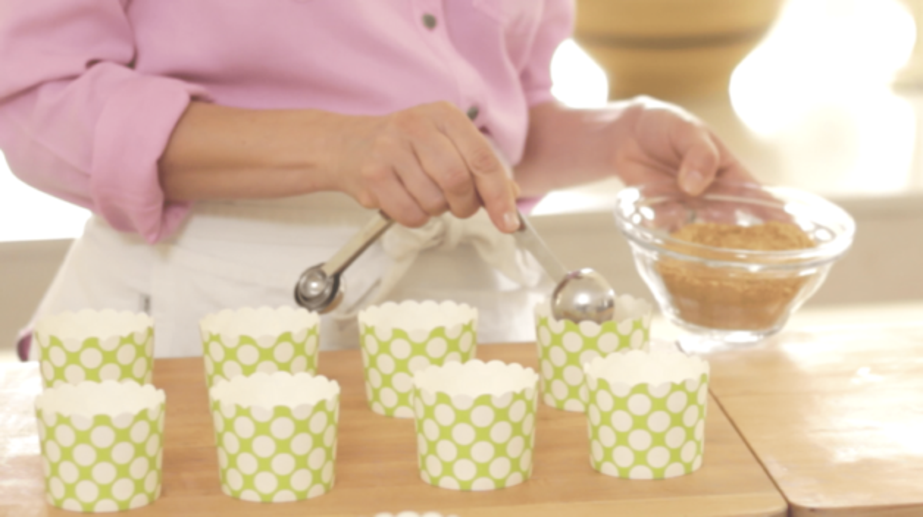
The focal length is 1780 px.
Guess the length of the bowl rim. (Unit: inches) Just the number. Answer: 5.4
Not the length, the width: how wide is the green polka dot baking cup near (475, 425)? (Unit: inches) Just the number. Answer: 2.3
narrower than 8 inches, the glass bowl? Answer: yes
